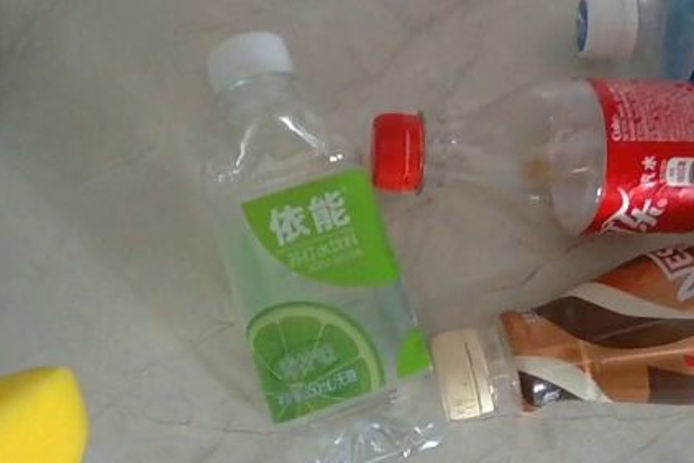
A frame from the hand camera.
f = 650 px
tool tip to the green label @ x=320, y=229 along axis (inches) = 4.6
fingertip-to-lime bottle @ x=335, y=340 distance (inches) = 4.7
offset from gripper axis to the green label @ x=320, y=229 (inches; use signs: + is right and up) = [-1.1, -1.7]
